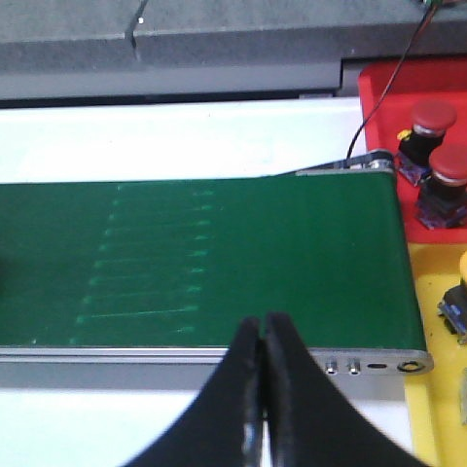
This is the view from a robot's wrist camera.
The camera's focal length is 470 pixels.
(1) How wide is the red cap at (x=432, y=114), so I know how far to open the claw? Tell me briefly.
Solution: Just about 3.5 cm.
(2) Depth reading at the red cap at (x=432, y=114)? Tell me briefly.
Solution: That's 39.7 cm.
